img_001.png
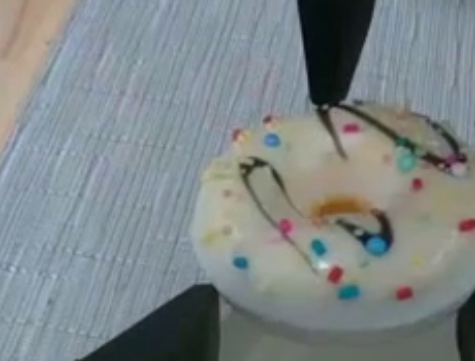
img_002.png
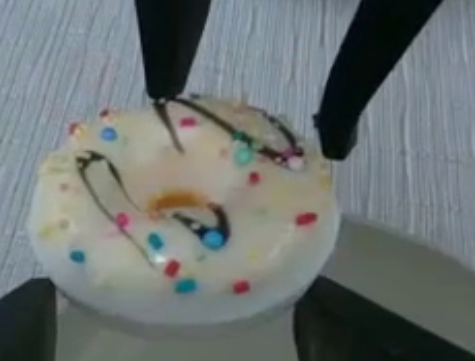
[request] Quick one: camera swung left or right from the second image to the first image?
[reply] left
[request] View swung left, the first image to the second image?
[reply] no
